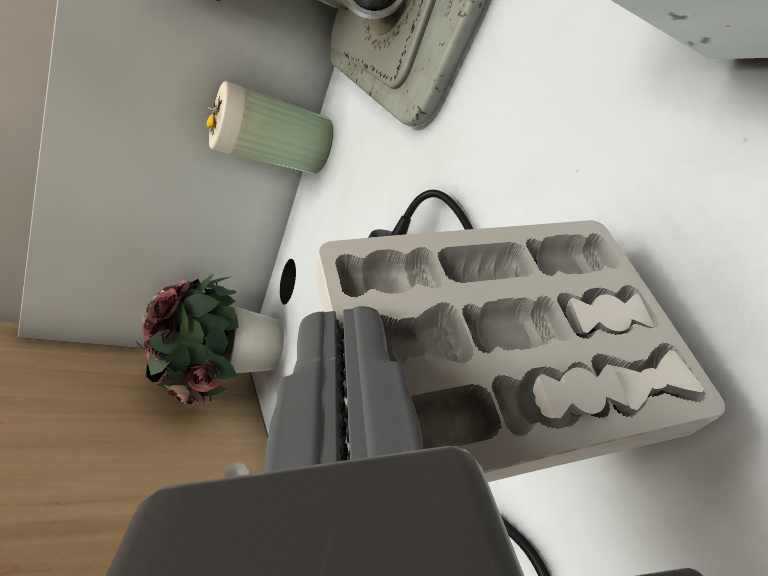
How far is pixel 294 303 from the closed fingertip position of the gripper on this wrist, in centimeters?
44.9

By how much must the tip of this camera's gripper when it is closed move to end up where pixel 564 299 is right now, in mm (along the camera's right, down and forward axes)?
(79, -10, 26)

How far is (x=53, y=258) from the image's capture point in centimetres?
59.6

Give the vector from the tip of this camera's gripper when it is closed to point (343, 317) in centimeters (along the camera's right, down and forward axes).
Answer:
(0.1, -0.6, -0.9)

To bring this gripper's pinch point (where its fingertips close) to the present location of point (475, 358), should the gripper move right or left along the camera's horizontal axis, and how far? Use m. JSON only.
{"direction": "right", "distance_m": 0.042}

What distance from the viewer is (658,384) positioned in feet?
0.57

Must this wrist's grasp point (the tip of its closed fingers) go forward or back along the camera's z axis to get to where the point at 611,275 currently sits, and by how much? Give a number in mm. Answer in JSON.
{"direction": "forward", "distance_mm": 34}

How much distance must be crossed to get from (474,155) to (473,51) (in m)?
0.08

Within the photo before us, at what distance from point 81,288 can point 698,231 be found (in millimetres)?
631

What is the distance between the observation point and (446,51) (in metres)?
0.37

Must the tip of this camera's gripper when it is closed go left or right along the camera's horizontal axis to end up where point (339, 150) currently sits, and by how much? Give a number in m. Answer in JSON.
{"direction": "left", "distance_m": 0.033}

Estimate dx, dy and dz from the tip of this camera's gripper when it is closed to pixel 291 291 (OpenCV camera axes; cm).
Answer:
(-10.3, -1.0, 50.2)

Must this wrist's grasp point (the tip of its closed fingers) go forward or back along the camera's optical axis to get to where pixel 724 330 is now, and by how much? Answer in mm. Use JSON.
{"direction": "forward", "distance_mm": 27}

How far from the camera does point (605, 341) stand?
0.18m

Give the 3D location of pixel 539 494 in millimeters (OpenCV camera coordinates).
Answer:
(75, 100, 258)

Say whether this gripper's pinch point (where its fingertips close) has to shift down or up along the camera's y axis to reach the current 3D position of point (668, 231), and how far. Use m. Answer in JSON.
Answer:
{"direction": "up", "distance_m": 0.038}

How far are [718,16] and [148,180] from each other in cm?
56.5

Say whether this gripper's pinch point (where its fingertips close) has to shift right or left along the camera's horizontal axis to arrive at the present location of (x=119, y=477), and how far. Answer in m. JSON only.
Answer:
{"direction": "left", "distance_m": 0.234}

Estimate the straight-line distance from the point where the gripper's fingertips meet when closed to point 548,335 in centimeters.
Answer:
7.4

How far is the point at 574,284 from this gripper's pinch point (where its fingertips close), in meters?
0.09
